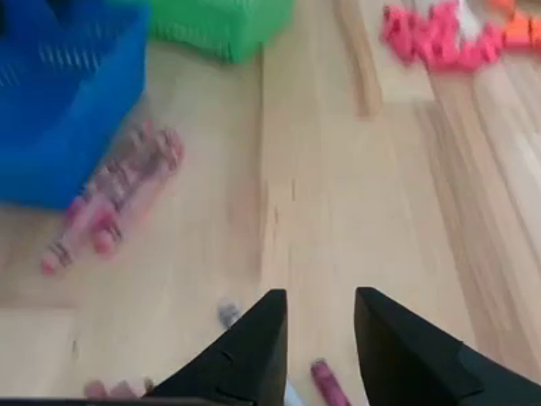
Camera frame vertical offset sign from the tool axis for the green basket at (217,11) = up
sideways offset of the green basket at (217,11) from fingertips = left 6 cm
forward reach from the gripper tips to the green basket at (217,11) = 26 cm
